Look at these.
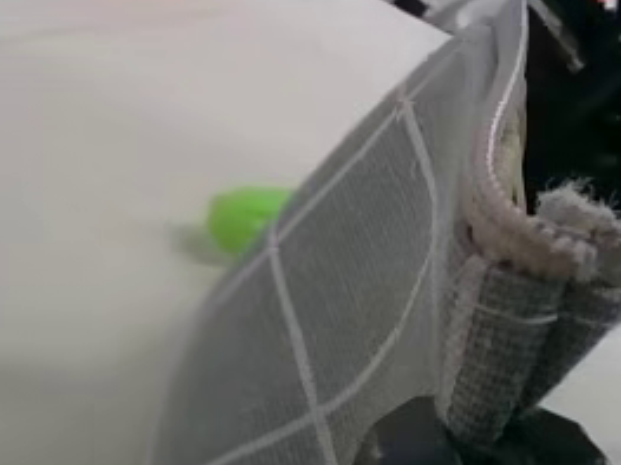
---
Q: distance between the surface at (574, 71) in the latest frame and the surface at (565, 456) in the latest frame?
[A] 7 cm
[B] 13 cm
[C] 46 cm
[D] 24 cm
B
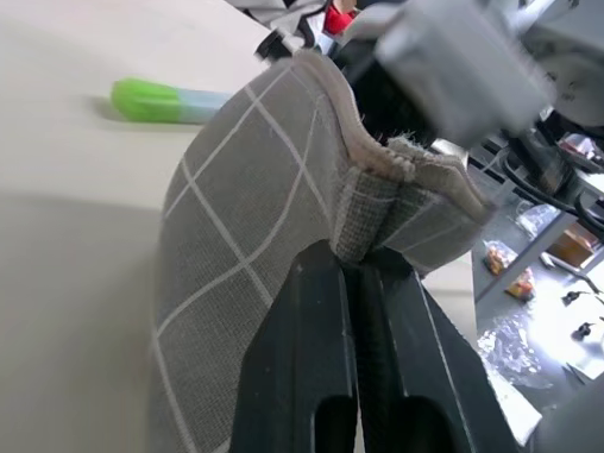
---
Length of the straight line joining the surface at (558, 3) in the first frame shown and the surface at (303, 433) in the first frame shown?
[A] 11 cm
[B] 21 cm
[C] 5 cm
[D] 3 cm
A
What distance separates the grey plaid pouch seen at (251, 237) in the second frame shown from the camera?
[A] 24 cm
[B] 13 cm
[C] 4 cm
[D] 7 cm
B
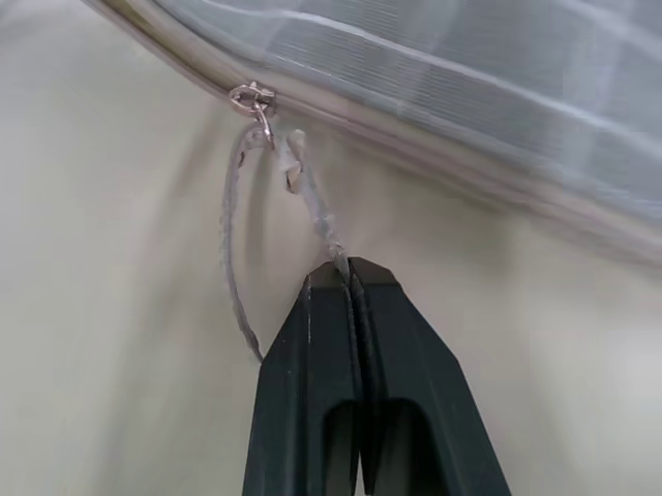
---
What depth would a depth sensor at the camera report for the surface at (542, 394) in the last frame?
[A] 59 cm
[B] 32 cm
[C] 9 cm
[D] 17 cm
C
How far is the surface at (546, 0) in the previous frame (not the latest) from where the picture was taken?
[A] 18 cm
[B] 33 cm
A
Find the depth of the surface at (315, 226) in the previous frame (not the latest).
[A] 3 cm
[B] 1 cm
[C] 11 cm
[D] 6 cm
C
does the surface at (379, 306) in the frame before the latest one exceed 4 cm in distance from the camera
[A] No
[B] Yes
B
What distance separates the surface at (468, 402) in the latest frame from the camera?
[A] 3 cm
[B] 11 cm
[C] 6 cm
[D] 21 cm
C
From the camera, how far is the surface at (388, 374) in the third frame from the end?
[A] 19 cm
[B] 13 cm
B
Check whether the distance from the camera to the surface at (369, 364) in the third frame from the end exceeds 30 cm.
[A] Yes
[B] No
B
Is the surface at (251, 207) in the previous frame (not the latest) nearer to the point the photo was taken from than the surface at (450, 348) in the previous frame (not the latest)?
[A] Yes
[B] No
B
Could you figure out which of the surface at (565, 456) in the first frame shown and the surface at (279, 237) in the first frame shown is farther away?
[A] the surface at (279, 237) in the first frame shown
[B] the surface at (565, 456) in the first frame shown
A
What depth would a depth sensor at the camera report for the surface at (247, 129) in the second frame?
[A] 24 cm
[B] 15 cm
B
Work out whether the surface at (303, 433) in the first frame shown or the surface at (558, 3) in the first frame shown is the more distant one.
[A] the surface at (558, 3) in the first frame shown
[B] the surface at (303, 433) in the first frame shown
A
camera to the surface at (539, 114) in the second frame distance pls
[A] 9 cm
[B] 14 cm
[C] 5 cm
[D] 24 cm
B
